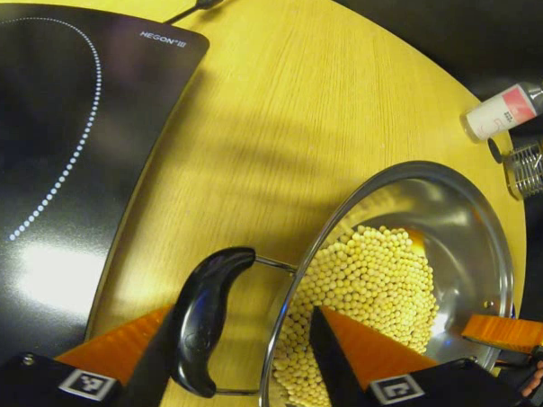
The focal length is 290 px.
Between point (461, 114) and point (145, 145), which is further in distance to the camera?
point (461, 114)

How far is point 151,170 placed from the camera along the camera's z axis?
17.3cm

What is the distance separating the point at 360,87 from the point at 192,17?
198 mm

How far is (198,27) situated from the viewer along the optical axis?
0.22 metres

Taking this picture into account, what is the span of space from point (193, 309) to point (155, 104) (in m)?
0.12

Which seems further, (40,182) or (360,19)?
(360,19)

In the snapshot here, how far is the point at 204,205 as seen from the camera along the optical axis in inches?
7.19

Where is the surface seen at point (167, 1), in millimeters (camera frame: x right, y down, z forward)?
(-106, -247, 218)

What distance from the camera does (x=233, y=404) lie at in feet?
0.49

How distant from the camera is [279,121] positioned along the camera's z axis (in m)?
0.22

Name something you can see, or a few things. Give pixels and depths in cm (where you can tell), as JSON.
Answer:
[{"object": "steel pot", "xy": [439, 227], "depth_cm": 23.1}, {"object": "yellow wooden table", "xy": [294, 101], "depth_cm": 23.7}, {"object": "bottle", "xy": [506, 109]}, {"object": "wire basket", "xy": [529, 171]}, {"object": "beans", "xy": [367, 289], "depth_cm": 20.8}]

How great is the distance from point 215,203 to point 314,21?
0.986 feet

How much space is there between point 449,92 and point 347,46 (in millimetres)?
227

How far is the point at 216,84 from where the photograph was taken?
0.21 meters

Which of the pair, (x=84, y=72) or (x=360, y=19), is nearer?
(x=84, y=72)

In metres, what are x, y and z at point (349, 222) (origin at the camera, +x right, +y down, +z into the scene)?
(0.058, 0.016, 0.208)

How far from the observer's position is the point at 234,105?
0.694 ft

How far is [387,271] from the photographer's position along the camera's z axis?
22.0 centimetres
